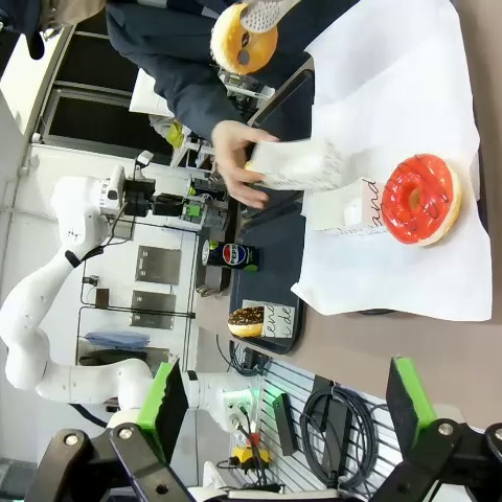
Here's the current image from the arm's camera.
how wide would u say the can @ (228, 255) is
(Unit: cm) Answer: About 5.1 cm across.
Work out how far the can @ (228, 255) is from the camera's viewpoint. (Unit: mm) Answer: It's roughly 758 mm from the lens.
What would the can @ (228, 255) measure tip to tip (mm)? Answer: around 119 mm
